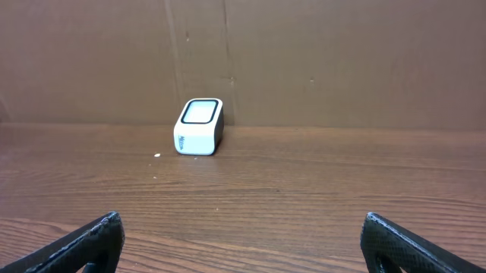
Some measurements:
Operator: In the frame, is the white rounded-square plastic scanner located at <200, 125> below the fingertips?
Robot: no
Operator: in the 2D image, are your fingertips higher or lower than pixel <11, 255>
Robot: higher
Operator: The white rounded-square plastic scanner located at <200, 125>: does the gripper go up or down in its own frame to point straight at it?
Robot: down
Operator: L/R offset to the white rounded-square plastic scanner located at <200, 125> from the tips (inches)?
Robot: 3.5 inches to the left
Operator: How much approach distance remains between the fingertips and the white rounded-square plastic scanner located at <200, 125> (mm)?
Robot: roughly 409 millimeters
